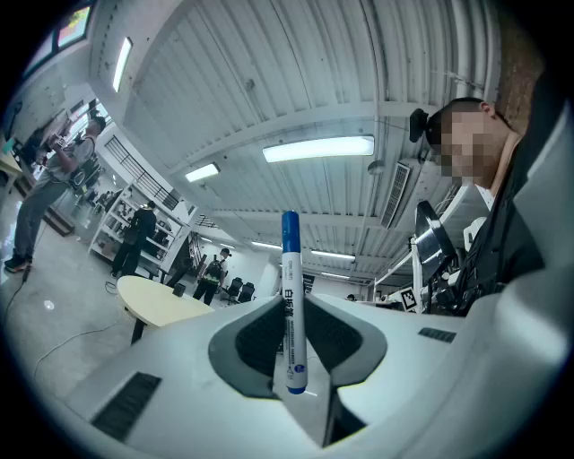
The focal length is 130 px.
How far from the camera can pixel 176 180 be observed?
317.6cm

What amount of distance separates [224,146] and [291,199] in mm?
1536

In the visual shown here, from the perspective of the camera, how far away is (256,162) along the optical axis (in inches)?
82.83

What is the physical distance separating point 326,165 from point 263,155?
3.161 ft

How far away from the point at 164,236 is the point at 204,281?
388.5cm

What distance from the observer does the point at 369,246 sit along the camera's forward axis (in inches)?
132.52

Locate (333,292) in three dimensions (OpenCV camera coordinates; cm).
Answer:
(204.0, 296.1, 571.2)

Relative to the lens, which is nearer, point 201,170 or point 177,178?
point 201,170

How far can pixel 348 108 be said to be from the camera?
99.1 centimetres

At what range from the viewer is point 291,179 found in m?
2.231

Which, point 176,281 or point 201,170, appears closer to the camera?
point 176,281

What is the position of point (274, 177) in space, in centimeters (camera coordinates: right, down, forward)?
(-24.1, -90.1, 228.5)

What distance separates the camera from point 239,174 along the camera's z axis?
247.4 cm

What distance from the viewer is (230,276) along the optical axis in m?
5.707

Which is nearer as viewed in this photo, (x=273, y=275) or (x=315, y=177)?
(x=315, y=177)

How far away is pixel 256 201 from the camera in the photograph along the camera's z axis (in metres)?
3.137

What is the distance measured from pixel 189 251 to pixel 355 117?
873.5 centimetres
